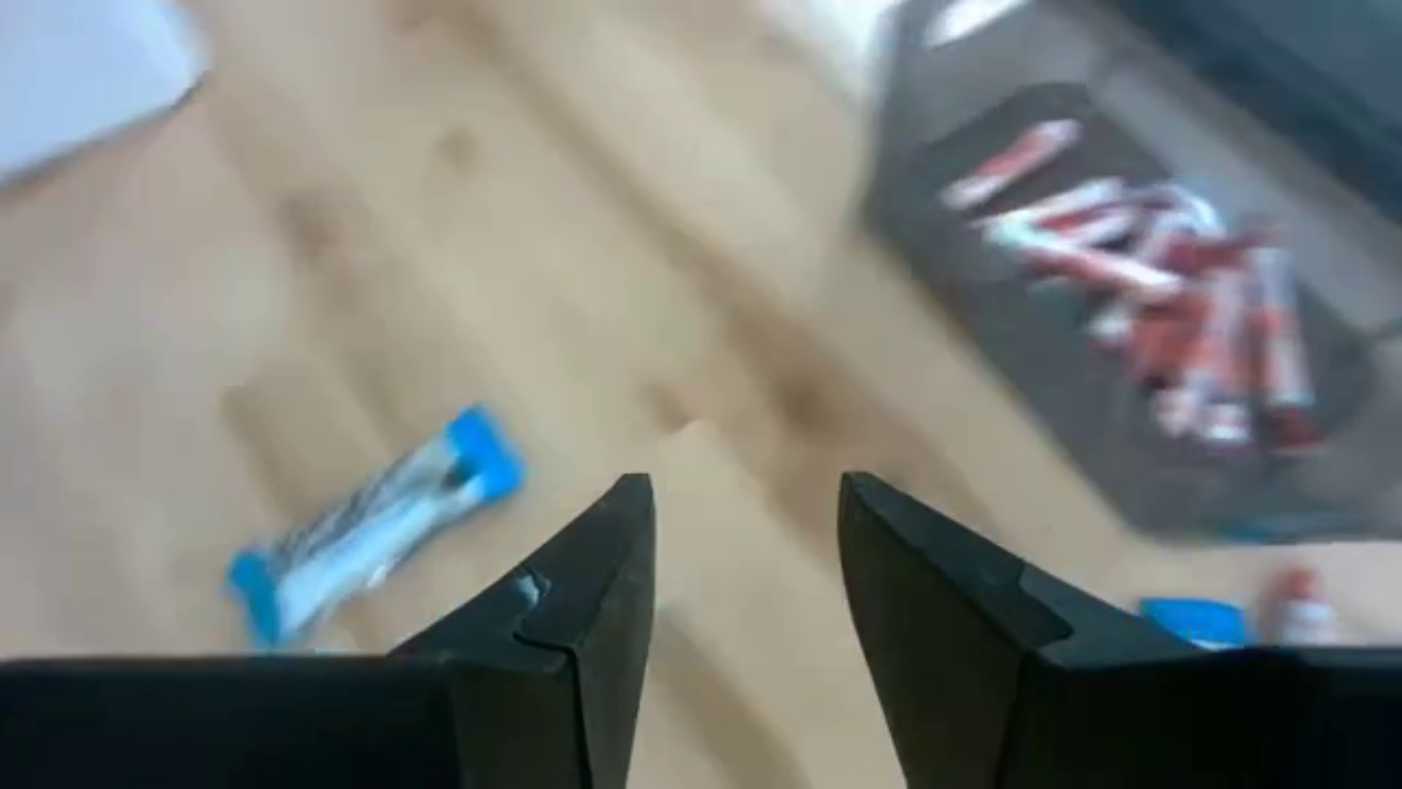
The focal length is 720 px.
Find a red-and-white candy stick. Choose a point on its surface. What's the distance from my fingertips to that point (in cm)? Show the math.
Where the fingertips would meet: at (765, 512), depth ≈ 10.9 cm
Red-and-white candy stick: at (1111, 272), depth ≈ 24.3 cm
Forward = object depth − fingertip depth = 24.3 − 10.9 = 13.4 cm
Right of the fingertips ≈ 13.2 cm
Down from the fingertips ≈ -5.9 cm
Total distance = √(forward² + right² + down²) = √(13.4² + 13.2² + (-5.9)²) = 19.7 cm
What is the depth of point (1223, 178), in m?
0.284
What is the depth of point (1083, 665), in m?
0.057
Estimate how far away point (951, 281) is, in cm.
25.6
